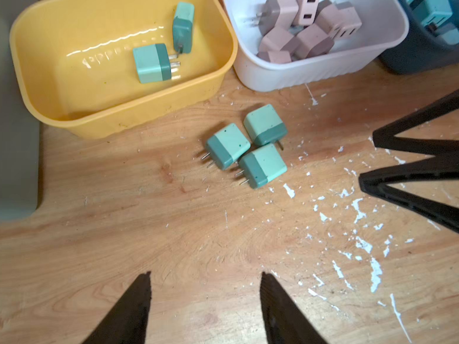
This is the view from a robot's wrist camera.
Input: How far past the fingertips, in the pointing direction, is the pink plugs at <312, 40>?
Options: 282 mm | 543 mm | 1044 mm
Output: 282 mm
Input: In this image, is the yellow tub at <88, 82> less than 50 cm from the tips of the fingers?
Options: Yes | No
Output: Yes
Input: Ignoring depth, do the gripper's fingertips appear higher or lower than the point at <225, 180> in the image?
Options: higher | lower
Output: lower
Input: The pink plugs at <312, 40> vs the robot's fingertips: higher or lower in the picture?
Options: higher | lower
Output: higher
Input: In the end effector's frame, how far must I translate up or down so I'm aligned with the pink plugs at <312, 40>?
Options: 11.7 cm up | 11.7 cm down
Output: 11.7 cm up
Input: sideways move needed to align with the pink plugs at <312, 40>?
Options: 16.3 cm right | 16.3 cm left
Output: 16.3 cm right
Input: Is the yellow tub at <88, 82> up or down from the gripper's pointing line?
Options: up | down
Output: up
